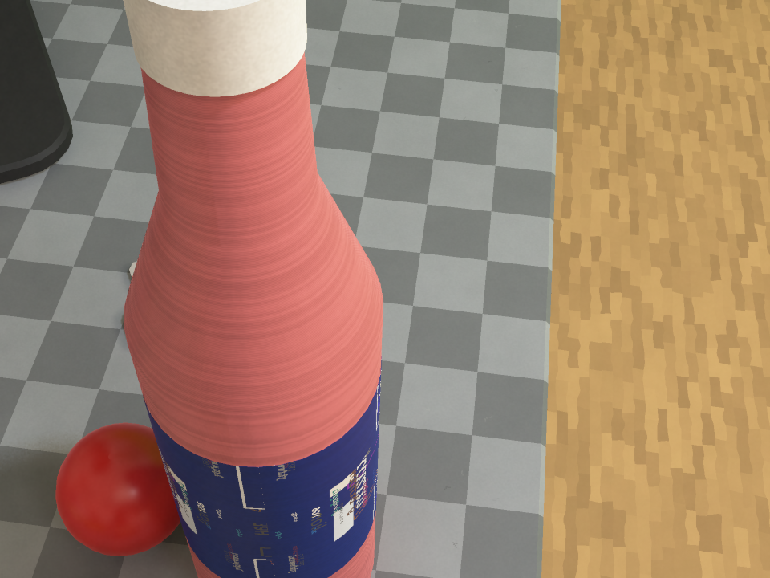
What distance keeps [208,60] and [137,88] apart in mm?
344

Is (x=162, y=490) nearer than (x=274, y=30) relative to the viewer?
No

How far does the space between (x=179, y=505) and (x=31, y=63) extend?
284 mm

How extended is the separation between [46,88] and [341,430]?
0.990 feet

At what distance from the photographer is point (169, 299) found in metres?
0.210

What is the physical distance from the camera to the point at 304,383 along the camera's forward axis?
219 mm

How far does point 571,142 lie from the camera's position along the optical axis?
4.452 feet

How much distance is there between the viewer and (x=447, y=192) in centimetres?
45.2

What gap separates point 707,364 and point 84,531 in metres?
0.939

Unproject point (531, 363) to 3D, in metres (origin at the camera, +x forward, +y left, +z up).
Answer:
(0.396, -0.057, -0.029)

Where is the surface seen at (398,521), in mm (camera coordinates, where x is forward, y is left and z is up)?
(354, -5, -80)

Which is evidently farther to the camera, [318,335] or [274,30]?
[318,335]

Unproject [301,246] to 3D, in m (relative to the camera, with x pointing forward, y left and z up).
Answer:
(0.204, 0.017, 0.009)

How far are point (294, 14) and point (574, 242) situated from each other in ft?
3.638

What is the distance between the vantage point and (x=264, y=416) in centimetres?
22.1

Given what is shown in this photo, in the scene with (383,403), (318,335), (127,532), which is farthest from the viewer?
(383,403)

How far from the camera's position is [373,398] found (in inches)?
9.86

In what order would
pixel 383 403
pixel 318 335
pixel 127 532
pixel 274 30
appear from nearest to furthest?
pixel 274 30 → pixel 318 335 → pixel 127 532 → pixel 383 403

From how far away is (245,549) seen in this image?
10.80 inches

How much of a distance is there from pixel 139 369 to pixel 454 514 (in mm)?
162

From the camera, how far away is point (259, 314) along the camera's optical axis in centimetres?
20.6

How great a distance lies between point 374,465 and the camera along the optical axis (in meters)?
0.283
